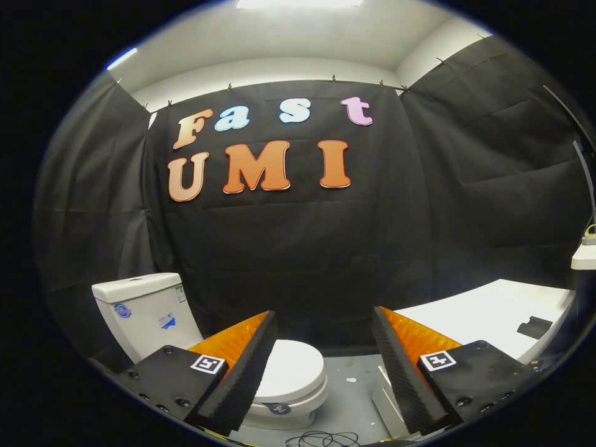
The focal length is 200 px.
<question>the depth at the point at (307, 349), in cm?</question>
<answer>It's roughly 53.5 cm from the lens.</answer>
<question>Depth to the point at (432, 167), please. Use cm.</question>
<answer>Maybe 103.1 cm.</answer>
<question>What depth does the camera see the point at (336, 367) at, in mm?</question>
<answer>Estimated at 885 mm.</answer>
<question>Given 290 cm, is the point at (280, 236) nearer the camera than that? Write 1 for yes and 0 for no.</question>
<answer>1</answer>
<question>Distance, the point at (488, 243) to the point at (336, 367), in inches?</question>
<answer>Close to 46.5 in.</answer>
